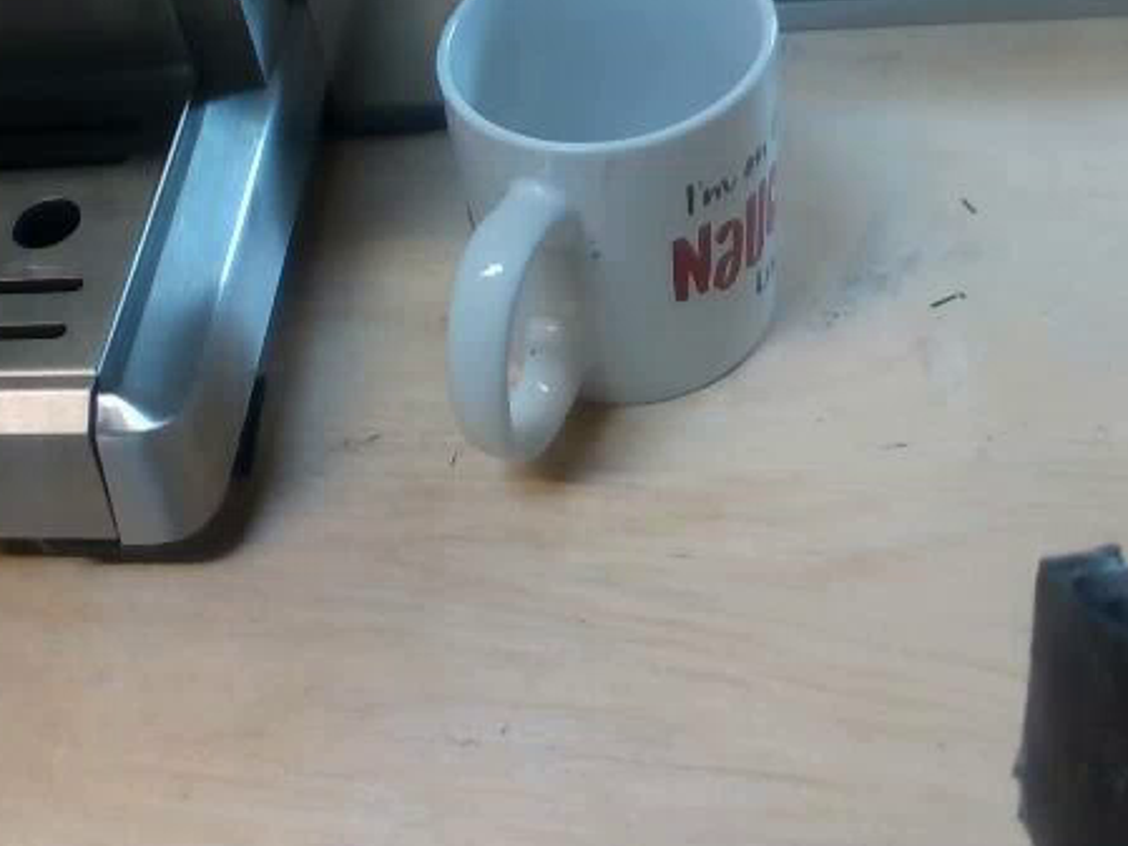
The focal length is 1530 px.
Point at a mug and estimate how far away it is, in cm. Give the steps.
Position in the image: (609, 66)
Endpoints: (470, 200), (776, 189)
Apparent size = sqrt((776 - 470)**2 + (200 - 189)**2) = 306 px
Real size ~ 7.6 cm
Distance = focal length * real size / apparent size = 1530 * 7.6 / 306 = 38.0 cm
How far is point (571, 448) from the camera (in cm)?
40.9
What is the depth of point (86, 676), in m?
0.388
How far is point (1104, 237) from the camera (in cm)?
42.5
